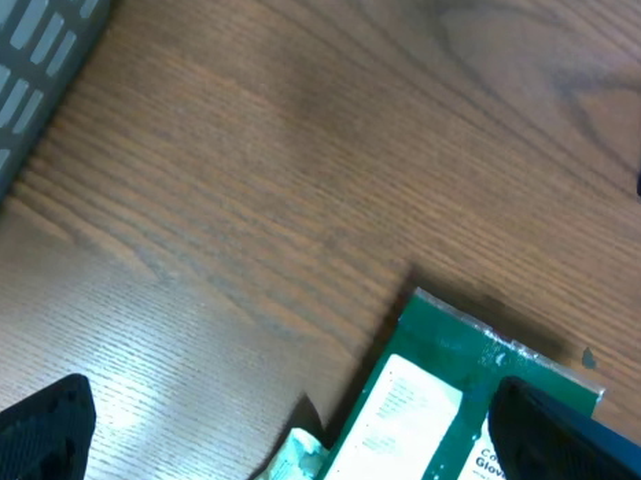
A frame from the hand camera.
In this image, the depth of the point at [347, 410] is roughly 31.5cm.
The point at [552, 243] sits 33.7cm from the camera.
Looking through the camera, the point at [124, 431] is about 29.2cm away.
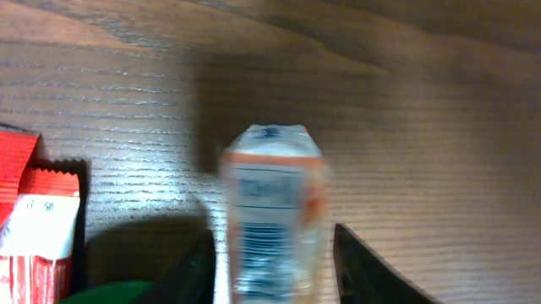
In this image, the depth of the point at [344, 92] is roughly 12.3cm.
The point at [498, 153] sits 14.3cm from the camera.
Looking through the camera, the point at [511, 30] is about 13.0cm away.
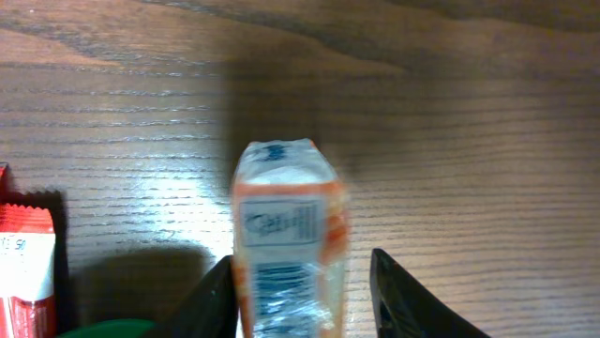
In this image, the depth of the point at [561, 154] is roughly 13.0cm.
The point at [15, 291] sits 10.7cm from the camera.
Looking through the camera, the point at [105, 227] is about 11.6cm away.
